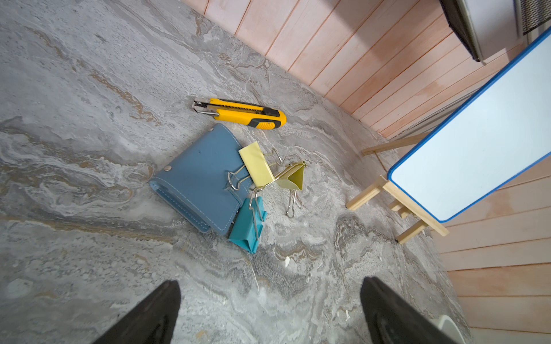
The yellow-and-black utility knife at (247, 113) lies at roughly 27.1 cm from the camera.
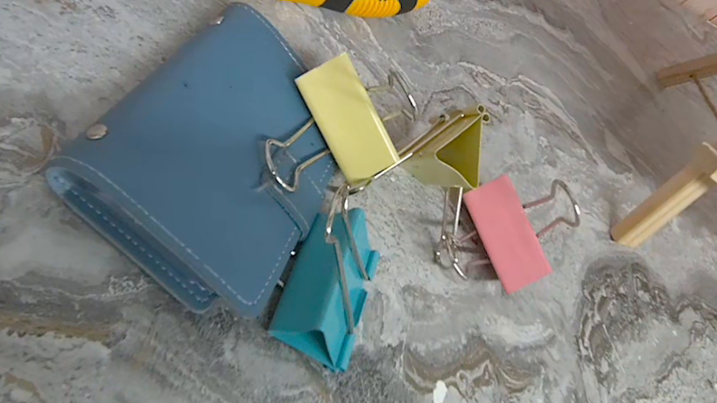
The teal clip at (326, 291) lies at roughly 21.3 cm from the camera.
